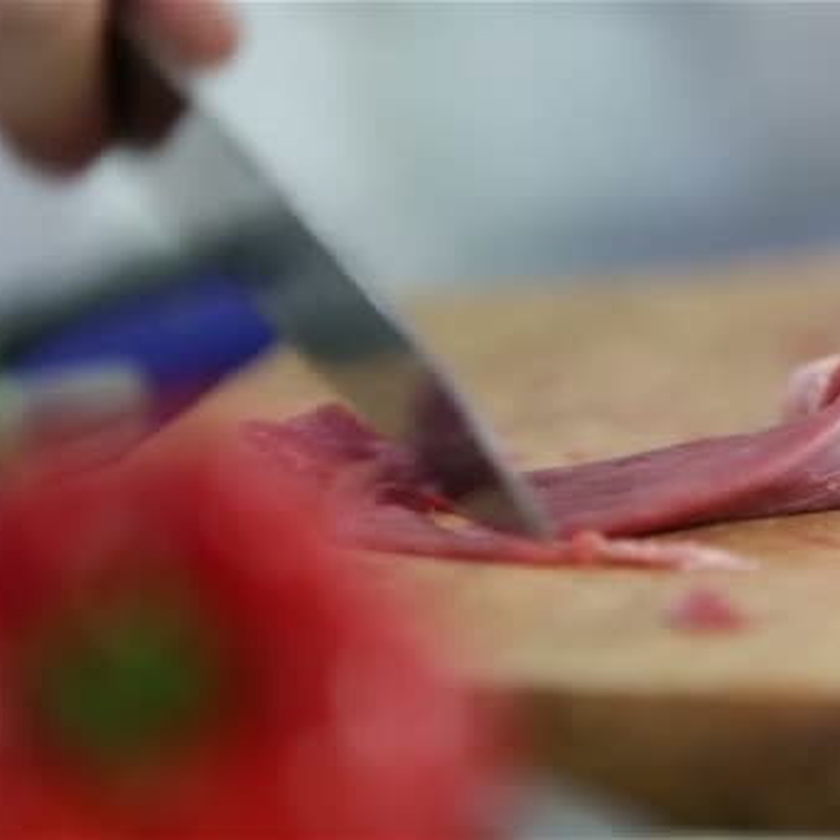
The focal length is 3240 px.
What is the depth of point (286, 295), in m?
0.570
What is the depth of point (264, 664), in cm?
41.0
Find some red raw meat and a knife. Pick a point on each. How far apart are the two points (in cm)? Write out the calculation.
Red raw meat: pixel (765, 470), depth ≈ 55.5 cm
Knife: pixel (305, 286), depth ≈ 56.3 cm
Offset in the image plane ≈ 8.6 cm
Depth offset = 56.3 - 55.5 = 0.8 cm
Straight-line distance = sqrt(offset in the image plane^2 + depth offset^2) = sqrt(8.6^2 + 0.8^2) = 8.6 cm
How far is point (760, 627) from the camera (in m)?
0.497
